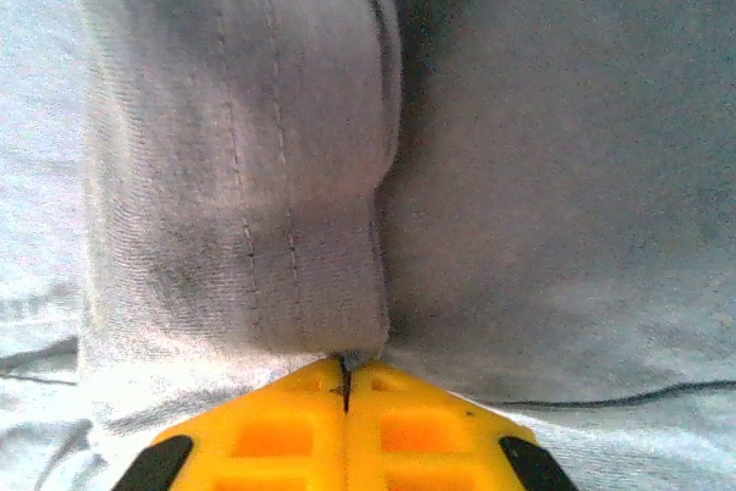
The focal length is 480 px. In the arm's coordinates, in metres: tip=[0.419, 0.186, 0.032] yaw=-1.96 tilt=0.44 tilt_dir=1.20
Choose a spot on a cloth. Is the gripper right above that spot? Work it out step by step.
Cloth: pixel (604, 304)
Going straight down, the gripper lands at: (377, 337)
Gap right in the picture: about 0.042 m
Gap up in the picture: about 0.019 m
Picture right, in the arm's axes = (cos(yaw), sin(yaw)) = (cos(-1.96), sin(-1.96)) = (-0.379, -0.925)
Picture up, in the arm's axes = (-sin(yaw), cos(yaw)) = (0.925, -0.379)
Move = gap right * picture right + gap up * picture up = 0.042 * (-0.379, -0.925) + 0.019 * (0.925, -0.379) = (0.002, -0.046) m
Goal = tip + move = (0.419, 0.186) + (0.002, -0.046) = (0.421, 0.140) m
Distance to move = sqrt(0.002^2 + (-0.046)^2) = 0.046 m
Lined up (within 0.02 m)? 0.046 >= 0.02, so no
